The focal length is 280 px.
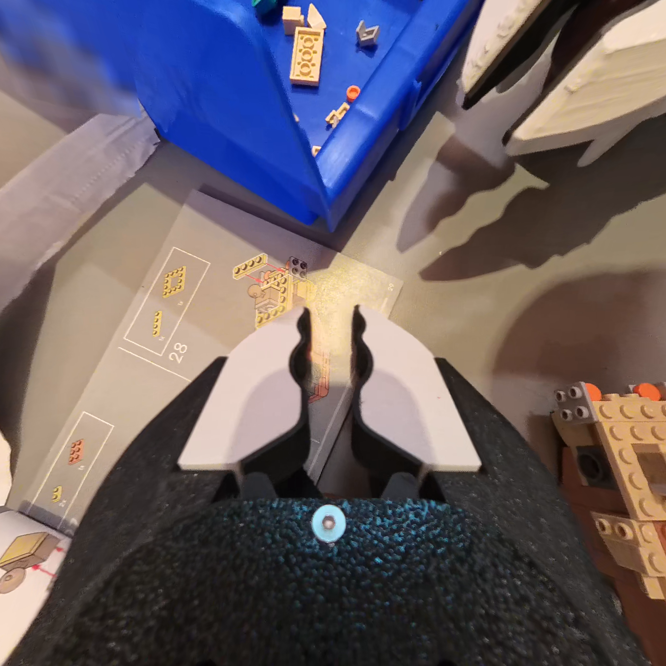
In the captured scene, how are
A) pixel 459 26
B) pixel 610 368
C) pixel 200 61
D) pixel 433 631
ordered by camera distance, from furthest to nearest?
1. pixel 610 368
2. pixel 459 26
3. pixel 200 61
4. pixel 433 631

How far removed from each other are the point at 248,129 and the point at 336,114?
0.09 meters

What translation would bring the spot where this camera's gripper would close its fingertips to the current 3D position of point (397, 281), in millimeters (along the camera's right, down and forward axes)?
(36, -17, 8)

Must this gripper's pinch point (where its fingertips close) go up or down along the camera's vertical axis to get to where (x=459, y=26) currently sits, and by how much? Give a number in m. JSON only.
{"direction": "up", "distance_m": 0.126}

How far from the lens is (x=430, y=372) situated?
0.09 meters

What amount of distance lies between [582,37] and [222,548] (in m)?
0.20

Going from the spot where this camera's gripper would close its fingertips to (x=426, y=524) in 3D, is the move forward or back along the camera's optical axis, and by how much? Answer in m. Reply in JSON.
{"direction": "back", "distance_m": 0.094}

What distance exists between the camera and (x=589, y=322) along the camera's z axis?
0.15 m

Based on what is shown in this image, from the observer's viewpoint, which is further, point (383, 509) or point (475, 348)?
point (475, 348)

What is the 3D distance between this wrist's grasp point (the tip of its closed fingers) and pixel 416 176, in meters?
0.09

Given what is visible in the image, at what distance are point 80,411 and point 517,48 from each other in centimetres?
22.1

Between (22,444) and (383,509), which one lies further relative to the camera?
(22,444)

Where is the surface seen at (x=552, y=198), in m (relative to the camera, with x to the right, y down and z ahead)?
(0.123, -0.075, 0.156)

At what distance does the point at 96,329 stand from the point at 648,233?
0.30m

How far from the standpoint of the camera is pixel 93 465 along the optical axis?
0.14 m

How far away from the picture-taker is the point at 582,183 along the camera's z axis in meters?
0.16

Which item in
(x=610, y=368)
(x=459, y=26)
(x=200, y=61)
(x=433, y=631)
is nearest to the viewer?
(x=433, y=631)

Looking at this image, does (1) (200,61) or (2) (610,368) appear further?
(2) (610,368)

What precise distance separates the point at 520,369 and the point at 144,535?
16.4 cm

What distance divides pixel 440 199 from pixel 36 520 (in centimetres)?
26.5

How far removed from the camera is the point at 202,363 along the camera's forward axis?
145mm

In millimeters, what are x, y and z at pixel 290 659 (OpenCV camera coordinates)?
(-5, 42, 36)

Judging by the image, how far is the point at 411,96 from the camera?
115 millimetres

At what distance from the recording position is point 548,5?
6.4 centimetres

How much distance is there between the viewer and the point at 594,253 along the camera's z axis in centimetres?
15.3

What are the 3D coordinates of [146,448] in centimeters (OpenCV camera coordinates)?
(-4.3, 2.7, 6.5)

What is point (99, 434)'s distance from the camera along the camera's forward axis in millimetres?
141
